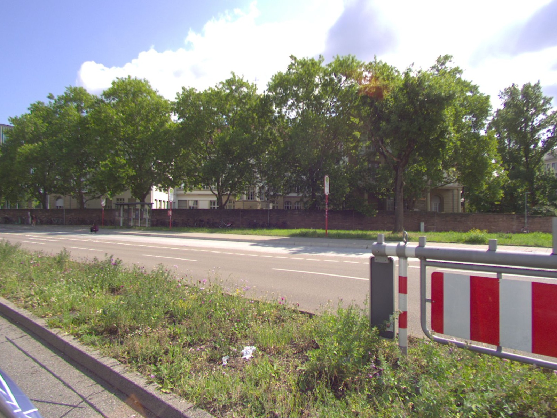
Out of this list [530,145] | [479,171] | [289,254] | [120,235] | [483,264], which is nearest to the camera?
[483,264]

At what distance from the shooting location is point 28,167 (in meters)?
43.6

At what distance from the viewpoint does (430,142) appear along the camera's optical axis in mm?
19926

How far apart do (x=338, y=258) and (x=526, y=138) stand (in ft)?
176

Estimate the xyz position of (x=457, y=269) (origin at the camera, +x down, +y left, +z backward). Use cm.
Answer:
(154, -472, -917)

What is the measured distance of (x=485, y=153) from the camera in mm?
34999

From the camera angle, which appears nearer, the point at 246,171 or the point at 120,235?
the point at 120,235

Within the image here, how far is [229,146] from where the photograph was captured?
1415 inches

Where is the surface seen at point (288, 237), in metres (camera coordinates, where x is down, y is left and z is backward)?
(1.71, -0.64, -21.20)

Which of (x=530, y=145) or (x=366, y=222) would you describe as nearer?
(x=366, y=222)

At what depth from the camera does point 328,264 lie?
9.96m

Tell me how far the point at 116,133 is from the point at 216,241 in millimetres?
24626

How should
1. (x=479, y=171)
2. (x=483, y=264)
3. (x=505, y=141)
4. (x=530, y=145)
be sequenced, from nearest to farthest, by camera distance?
(x=483, y=264) < (x=479, y=171) < (x=530, y=145) < (x=505, y=141)

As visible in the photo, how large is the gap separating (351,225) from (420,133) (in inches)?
817

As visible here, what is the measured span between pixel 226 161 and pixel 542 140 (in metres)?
47.6

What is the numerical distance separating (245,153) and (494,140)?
25.3m

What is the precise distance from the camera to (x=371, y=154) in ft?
145

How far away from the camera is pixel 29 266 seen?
294 inches

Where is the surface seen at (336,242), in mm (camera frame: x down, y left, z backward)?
(1634, -2887, -17371)

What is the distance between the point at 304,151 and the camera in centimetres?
3926

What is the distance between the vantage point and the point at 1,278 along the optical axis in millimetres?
6615

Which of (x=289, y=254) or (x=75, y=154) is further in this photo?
(x=75, y=154)

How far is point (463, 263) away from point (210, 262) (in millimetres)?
7612
